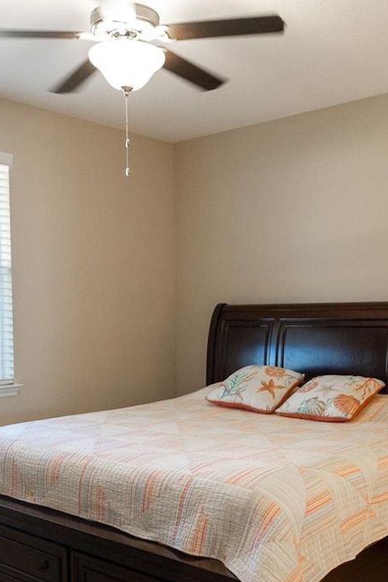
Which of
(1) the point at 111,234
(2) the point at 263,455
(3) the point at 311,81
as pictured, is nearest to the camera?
(2) the point at 263,455

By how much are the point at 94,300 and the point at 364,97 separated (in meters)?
2.21

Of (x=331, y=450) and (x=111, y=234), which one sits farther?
(x=111, y=234)

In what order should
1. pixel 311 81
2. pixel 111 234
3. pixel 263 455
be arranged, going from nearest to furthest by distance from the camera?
pixel 263 455 < pixel 311 81 < pixel 111 234

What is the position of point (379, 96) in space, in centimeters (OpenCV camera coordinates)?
(114, -119, 421)

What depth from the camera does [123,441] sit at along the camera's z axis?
2.90m

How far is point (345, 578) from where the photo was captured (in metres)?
2.37

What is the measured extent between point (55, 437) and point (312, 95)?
259cm

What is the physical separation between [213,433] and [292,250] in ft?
5.99

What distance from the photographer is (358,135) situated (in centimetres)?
430

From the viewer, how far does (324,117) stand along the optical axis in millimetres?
4468

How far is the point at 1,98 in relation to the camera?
4178 mm

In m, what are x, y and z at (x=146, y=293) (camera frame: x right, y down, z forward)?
(-0.36, 0.02, 5.10)

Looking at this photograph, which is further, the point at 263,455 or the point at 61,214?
the point at 61,214

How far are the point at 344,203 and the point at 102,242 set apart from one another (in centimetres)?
168

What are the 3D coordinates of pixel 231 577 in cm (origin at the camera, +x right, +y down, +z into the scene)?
(12, 91, 207)

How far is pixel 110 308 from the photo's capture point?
482 centimetres

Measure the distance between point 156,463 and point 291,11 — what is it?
6.59 ft

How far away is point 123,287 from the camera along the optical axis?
194 inches

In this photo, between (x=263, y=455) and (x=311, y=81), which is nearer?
(x=263, y=455)

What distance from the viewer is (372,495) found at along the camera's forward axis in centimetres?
254

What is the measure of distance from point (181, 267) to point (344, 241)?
144 centimetres

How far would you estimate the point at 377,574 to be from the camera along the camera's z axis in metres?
2.61
